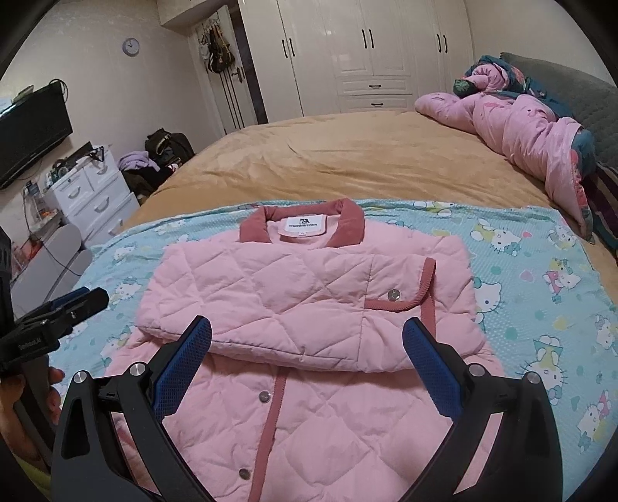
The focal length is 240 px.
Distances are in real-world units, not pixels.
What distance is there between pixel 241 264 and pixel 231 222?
0.834ft

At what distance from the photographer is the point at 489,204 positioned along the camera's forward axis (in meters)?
0.447

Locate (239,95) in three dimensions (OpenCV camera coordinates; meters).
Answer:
(-0.829, -1.950, 2.358)

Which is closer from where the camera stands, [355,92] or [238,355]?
[238,355]

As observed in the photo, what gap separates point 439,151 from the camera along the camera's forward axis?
71.9 centimetres

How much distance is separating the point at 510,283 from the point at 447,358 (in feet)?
1.179

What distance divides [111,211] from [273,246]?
1540 mm

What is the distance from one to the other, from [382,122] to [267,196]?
91.0 cm

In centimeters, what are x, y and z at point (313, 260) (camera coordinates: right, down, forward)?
(0.8, 0.8, 30.7)

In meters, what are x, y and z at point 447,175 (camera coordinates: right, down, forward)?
(0.406, -0.226, 0.570)

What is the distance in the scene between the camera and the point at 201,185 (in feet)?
2.607

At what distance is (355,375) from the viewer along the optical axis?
0.231 meters

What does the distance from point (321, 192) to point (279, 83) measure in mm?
2200

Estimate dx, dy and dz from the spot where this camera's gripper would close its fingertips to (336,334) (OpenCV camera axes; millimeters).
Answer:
(29, 47, 106)

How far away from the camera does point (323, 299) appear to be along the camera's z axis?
0.898ft

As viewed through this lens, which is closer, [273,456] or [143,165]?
[273,456]

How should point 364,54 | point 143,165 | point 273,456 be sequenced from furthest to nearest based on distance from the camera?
1. point 364,54
2. point 143,165
3. point 273,456

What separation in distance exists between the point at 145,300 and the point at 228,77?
302.6 centimetres

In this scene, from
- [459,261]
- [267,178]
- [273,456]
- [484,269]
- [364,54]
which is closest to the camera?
[273,456]

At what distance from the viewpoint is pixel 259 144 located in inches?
43.27

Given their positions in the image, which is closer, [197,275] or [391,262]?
[391,262]

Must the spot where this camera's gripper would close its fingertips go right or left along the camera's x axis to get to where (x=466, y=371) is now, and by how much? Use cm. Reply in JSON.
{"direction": "right", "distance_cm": 5.3}

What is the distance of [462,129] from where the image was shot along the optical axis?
3.000 ft

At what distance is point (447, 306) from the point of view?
0.254 meters

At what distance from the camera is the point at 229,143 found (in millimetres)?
1255

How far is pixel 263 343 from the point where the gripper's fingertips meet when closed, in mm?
131

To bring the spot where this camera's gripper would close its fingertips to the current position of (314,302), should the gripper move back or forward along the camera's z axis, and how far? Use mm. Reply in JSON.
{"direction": "forward", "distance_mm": 142}
